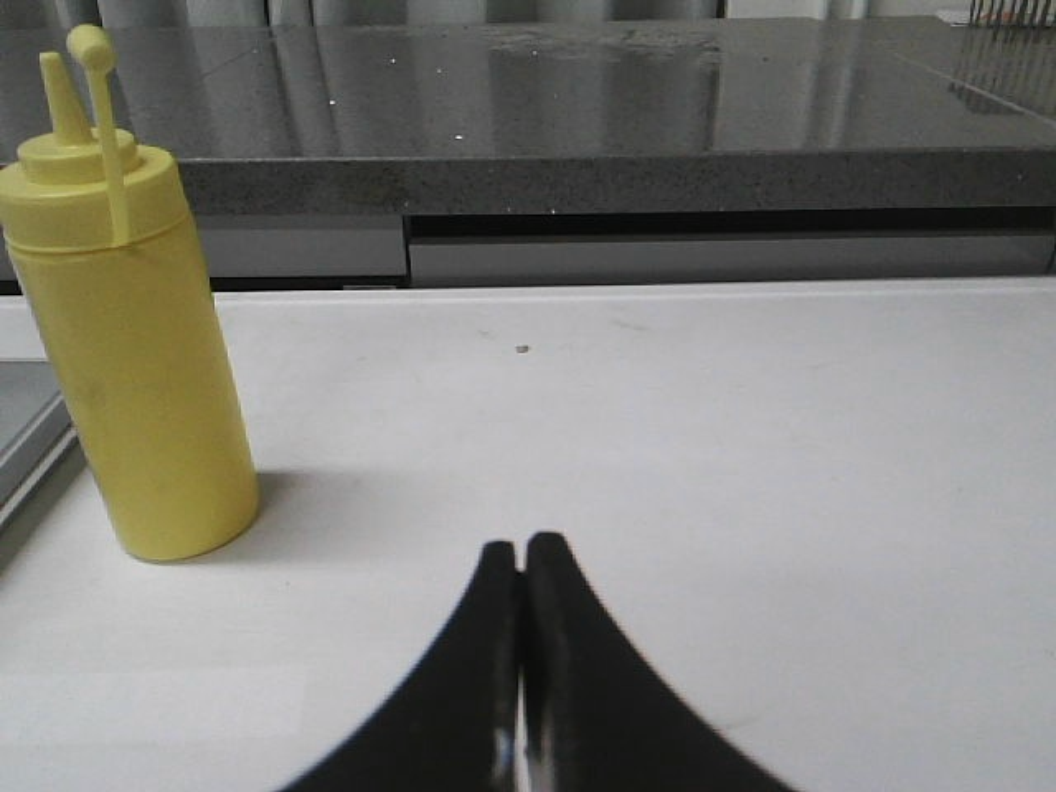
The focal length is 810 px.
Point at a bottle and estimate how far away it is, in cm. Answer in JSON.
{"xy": [101, 235], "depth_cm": 27.6}
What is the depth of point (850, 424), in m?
0.428
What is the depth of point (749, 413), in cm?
44.0
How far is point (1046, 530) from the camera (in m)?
0.357
